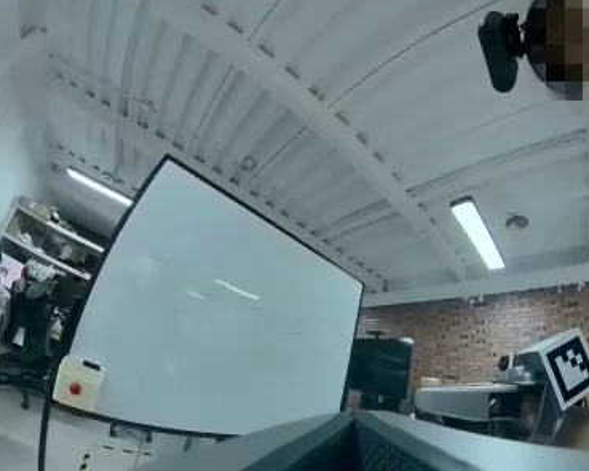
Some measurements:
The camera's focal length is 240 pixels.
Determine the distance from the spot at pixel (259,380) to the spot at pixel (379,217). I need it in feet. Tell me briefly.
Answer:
Straight line: 9.7 feet.
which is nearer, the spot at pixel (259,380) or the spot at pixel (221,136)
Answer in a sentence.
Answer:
The spot at pixel (259,380) is closer.
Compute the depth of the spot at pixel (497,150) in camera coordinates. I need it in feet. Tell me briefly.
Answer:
Looks like 6.2 feet.
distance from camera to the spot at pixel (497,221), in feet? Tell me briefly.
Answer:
8.4 feet.
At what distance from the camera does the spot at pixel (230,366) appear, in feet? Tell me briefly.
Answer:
Depth: 3.4 feet.
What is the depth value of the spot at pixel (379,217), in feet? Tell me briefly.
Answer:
Roughly 11.4 feet from the viewpoint.
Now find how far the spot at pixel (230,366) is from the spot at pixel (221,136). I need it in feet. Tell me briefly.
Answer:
approx 9.3 feet
